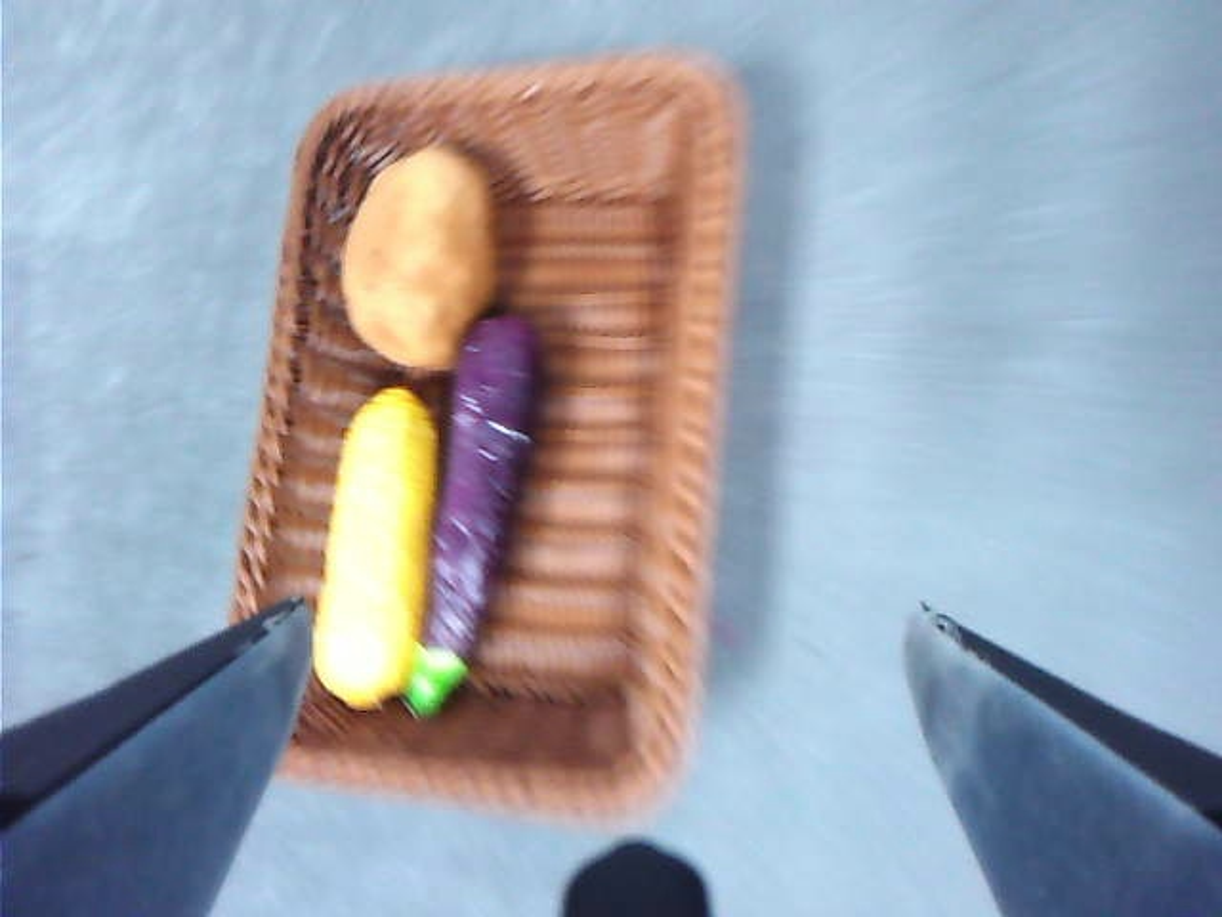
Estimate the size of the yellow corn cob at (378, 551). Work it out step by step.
Physical span ≈ 13.4 cm
Endpoints: (356, 708), (402, 388)
Span in pixels = √((402 − 356)² + (708 − 388)²) = 323 px
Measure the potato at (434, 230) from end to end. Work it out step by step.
Physical span ≈ 8.7 cm
Endpoints: (376, 348), (469, 161)
Span in pixels = √((469 − 376)² + (348 − 161)²) = 209 px
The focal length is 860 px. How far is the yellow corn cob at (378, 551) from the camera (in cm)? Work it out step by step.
Depth = focal length × physical span / span in pixels = 860 × 13.4 / 323 = 35.7 cm
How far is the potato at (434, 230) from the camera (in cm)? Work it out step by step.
Depth = focal length × physical span / span in pixels = 860 × 8.7 / 209 = 35.8 cm
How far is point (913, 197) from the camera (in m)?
0.379
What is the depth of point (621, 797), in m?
0.311
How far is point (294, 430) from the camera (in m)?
0.365
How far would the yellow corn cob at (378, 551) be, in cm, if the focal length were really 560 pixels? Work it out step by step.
Depth = focal length × physical span / span in pixels = 560 × 13.4 / 323 = 23.2 cm
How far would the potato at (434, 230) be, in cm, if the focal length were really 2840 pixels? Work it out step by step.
Depth = focal length × physical span / span in pixels = 2840 × 8.7 / 209 = 118.2 cm
